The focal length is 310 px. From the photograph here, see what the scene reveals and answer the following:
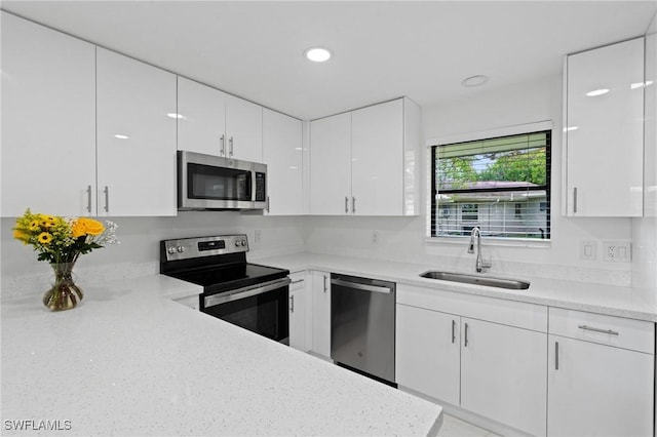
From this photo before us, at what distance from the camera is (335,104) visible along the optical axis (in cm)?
259

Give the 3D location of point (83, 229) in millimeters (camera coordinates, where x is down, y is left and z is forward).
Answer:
(48, 1100, 1398)

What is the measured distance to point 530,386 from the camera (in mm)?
1729

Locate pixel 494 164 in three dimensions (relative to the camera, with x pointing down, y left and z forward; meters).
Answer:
(-0.42, -1.30, 2.44)

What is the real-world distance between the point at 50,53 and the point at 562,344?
2969 millimetres

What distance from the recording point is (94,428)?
663 millimetres

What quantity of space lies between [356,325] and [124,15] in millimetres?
2322

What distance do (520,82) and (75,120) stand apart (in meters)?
2.78

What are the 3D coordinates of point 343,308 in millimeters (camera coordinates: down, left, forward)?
(714, -118, 2475)

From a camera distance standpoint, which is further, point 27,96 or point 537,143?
point 537,143

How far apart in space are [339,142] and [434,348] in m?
1.83

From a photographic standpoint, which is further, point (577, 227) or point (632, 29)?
point (577, 227)

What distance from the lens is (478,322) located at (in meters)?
1.88

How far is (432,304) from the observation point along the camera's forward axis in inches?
80.7

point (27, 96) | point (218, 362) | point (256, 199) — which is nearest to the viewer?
point (218, 362)

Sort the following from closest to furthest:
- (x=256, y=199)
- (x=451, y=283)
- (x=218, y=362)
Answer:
(x=218, y=362) < (x=451, y=283) < (x=256, y=199)

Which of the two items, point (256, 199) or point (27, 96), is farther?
point (256, 199)

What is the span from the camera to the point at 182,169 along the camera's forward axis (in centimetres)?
200

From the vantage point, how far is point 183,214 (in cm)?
245

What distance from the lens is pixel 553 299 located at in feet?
5.40

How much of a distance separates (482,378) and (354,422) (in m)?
1.57

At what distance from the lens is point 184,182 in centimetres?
200

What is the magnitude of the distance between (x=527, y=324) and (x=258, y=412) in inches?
64.0
